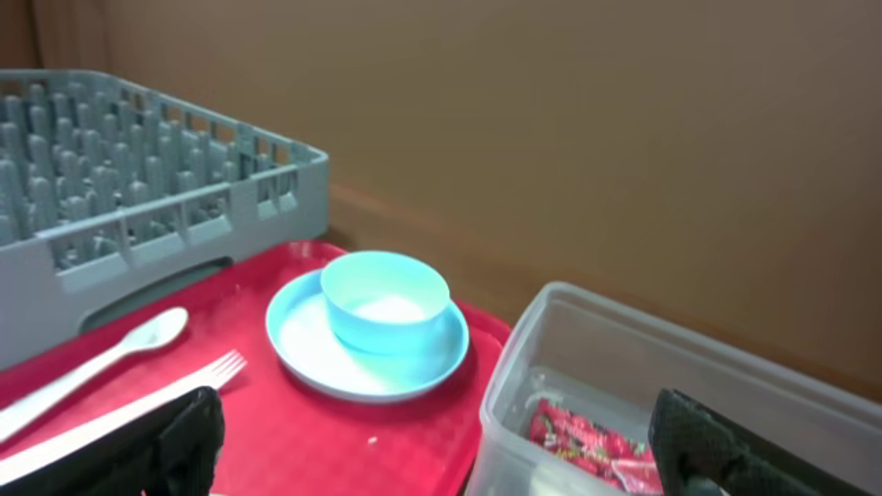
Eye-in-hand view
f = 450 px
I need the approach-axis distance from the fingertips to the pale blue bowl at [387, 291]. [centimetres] 33.1 centimetres.
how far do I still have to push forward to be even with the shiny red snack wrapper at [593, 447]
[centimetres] 17.4 centimetres.
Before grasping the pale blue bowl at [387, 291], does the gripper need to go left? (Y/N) Y.
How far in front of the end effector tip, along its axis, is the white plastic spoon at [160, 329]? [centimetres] 23.0 centimetres.
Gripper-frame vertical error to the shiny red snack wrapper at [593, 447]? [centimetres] Down: 20.9 centimetres.
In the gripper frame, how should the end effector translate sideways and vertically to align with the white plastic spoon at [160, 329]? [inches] Left: 9.0 inches, down: 5.6 inches.
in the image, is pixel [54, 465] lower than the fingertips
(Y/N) Y.
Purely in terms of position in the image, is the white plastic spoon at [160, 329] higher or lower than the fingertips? Higher.
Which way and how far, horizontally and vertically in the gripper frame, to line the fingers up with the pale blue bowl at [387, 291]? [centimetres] Left: 5.3 centimetres, down: 16.4 centimetres.
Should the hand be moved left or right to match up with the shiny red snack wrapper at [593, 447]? Right.
